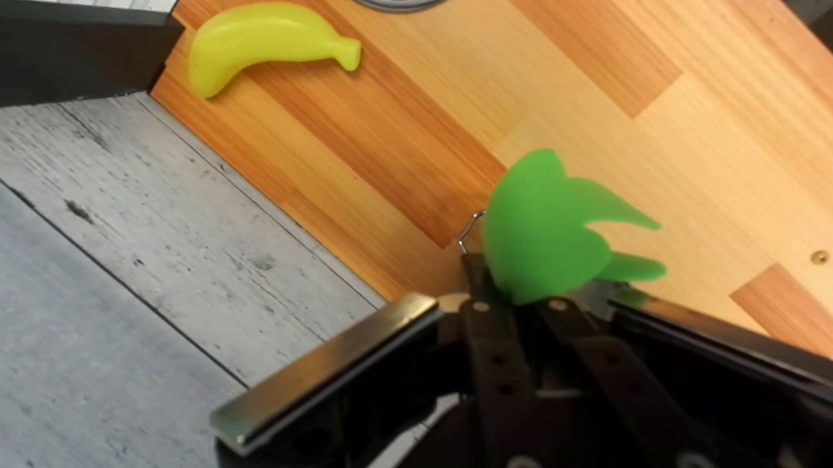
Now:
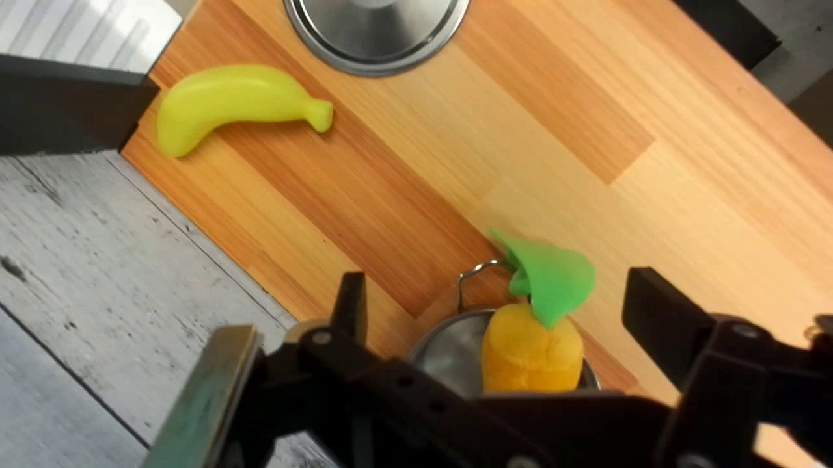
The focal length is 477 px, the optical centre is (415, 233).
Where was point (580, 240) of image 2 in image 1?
[602, 174]
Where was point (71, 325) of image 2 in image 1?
[139, 261]
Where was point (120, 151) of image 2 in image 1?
[149, 92]
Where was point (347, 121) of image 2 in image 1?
[376, 59]
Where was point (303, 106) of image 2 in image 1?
[331, 45]
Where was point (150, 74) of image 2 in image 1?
[173, 13]
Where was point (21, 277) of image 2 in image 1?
[88, 219]
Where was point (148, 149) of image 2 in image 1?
[177, 91]
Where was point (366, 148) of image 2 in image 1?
[393, 85]
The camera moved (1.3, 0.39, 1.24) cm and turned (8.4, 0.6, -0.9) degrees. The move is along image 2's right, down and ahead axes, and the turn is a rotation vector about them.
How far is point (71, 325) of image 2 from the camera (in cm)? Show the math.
Match in image 1: (139, 261)
Lens distortion: small
Corrected for the turn = (139, 261) rotated by (-8.4, -0.6, 0.9) degrees = (126, 328)
Shift in x = 126 - 71 = 55 px
Pixels from centre = 126 - 415 = -289 px
Depth = (focal length * move right - pixels from centre * move ahead) / shift = (477 * 1.3 - (-289) * 1.24) / 55 = (620.1 - (-358.36)) / 55 = 978.46 / 55 = 17.8 cm
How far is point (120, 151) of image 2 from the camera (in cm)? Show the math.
Match in image 1: (149, 92)
Lens distortion: small
Corrected for the turn = (149, 92) rotated by (-8.4, -0.6, 0.9) degrees = (153, 161)
Shift in x = 153 - 120 = 33 px
Pixels from centre = 153 - 415 = -262 px
Depth = (focal length * move right - pixels from centre * move ahead) / shift = (477 * 1.3 - (-262) * 1.24) / 33 = (620.1 - (-324.88)) / 33 = 944.98 / 33 = 28.6 cm
